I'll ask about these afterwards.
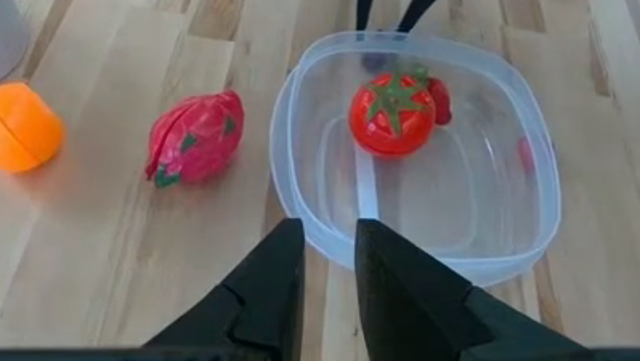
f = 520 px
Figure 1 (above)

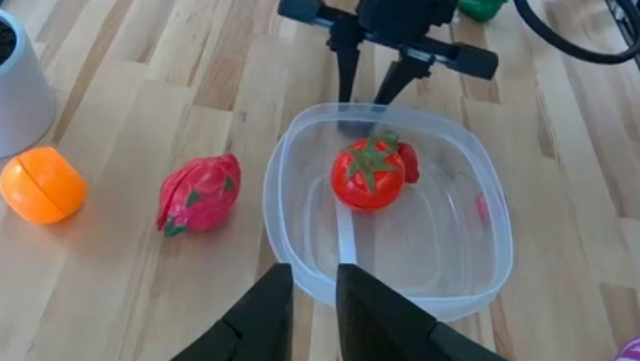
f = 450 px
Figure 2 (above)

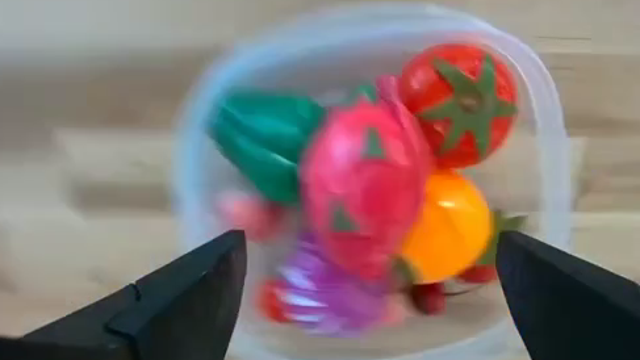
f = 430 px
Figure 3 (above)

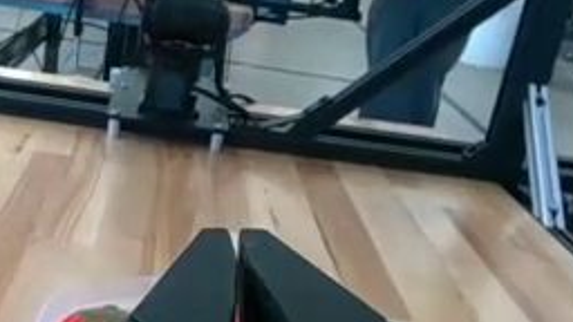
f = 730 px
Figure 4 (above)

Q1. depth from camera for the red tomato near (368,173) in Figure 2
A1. approx. 34.2 centimeters

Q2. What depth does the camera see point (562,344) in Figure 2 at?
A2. approx. 32.6 centimeters

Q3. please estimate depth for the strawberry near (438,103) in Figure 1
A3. approx. 35.5 centimeters

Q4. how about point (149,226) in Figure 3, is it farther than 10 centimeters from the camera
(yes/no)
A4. yes

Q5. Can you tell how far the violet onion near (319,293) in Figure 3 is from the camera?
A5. approx. 19.5 centimeters

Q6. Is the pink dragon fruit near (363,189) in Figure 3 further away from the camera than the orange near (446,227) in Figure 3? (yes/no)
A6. no

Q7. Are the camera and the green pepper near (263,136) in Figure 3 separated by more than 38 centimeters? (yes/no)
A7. no

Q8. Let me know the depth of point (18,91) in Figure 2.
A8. approx. 31.0 centimeters

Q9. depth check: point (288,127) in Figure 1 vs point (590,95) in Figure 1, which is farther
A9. point (590,95) in Figure 1

